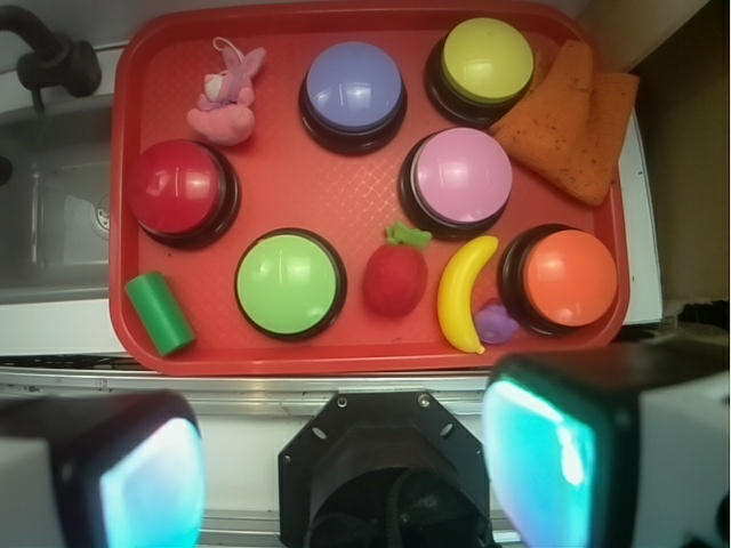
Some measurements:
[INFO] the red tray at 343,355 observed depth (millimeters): 292
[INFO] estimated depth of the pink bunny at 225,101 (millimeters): 286
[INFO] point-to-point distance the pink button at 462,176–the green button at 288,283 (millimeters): 152
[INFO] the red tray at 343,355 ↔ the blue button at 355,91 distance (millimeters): 199
